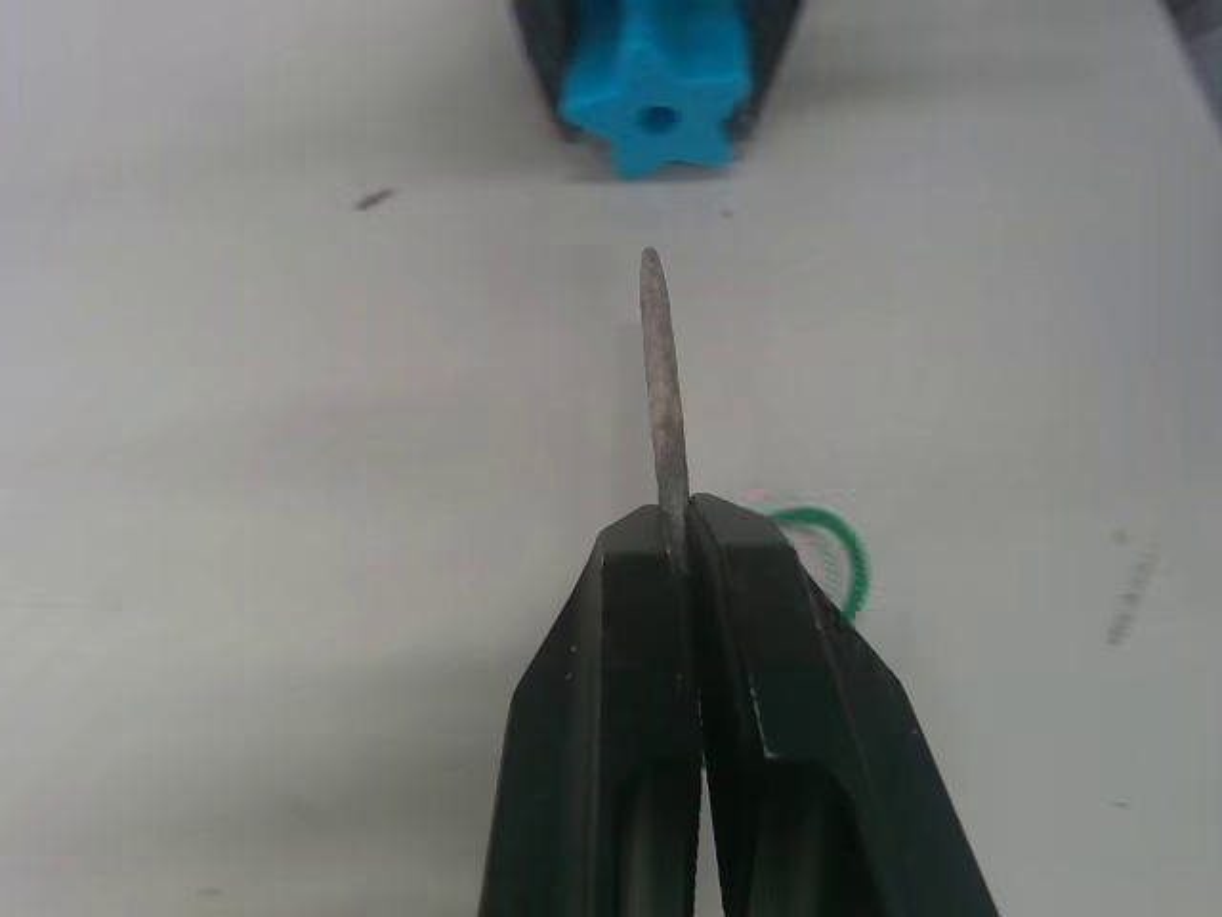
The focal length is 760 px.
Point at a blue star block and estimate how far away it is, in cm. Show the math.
Position in the image: (659, 71)
Endpoints: (562, 88), (751, 88)
Apparent size = 751 − 562 = 189 px
Real size ≈ 3.4 cm
Distance = focal length × real size ÷ apparent size = 760 × 3.4 ÷ 189 = 13.7 cm
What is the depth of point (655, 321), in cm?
12.6
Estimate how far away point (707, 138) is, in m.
0.140
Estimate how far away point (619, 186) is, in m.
0.150
